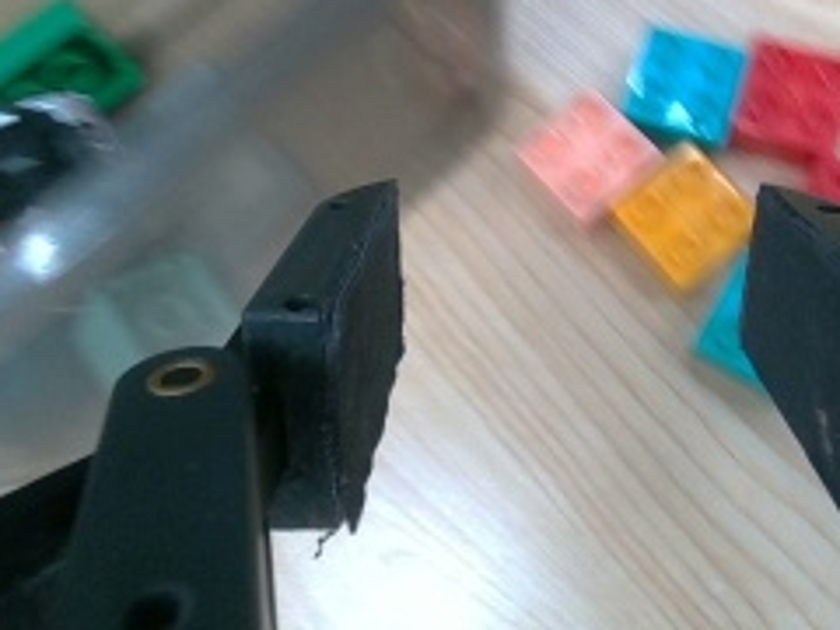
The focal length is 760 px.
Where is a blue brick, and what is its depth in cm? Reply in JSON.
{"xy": [687, 71], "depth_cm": 23.1}
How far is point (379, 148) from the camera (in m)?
0.26
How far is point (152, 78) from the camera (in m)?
0.27
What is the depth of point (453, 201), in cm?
24.8
